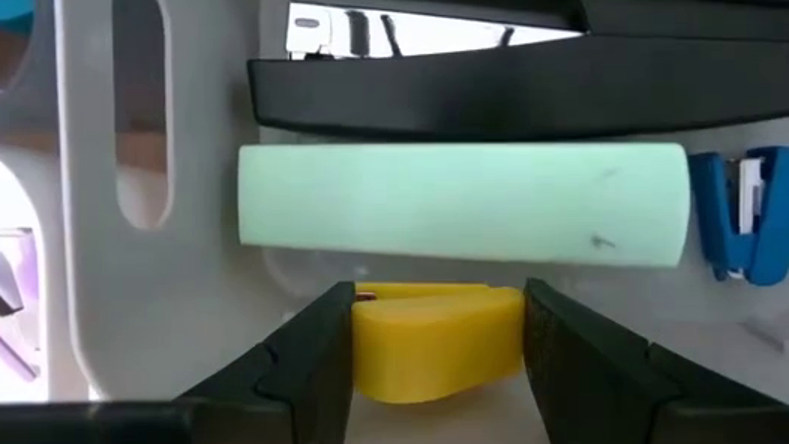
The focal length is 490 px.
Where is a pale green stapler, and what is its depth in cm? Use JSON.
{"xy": [462, 201], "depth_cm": 11.7}
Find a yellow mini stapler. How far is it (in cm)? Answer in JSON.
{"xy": [435, 342], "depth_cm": 8.8}
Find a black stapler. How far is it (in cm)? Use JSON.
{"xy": [537, 81], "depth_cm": 12.8}
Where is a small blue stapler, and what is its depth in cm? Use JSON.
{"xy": [755, 216], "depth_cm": 13.5}
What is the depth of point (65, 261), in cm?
10.0
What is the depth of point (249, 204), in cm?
13.7
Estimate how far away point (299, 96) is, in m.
0.138
